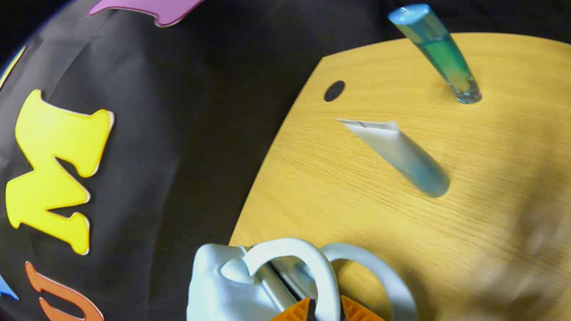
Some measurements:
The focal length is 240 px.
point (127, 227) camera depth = 40.2 cm
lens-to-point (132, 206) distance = 40.5 cm
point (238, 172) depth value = 49.9 cm
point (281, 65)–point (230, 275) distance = 48.2 cm
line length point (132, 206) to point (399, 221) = 48.5 cm
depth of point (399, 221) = 22.3 cm
